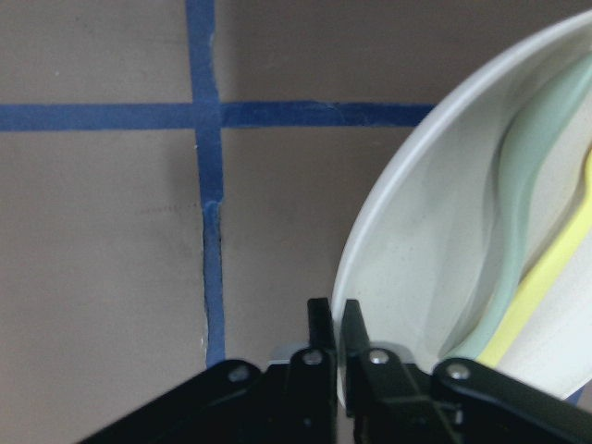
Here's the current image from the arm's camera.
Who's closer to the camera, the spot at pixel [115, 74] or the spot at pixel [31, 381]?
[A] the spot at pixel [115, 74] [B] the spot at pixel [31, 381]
[A] the spot at pixel [115, 74]
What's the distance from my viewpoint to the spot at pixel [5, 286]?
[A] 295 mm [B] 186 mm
[B] 186 mm
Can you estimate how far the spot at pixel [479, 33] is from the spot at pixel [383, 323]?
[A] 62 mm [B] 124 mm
[B] 124 mm
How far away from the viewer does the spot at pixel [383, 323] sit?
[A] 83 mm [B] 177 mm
[B] 177 mm
